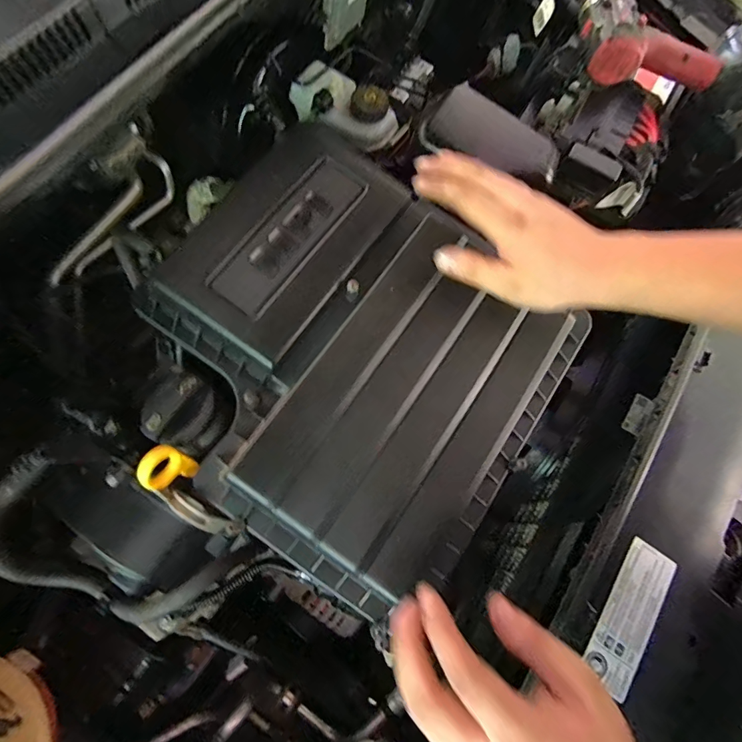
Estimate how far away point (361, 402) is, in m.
0.327
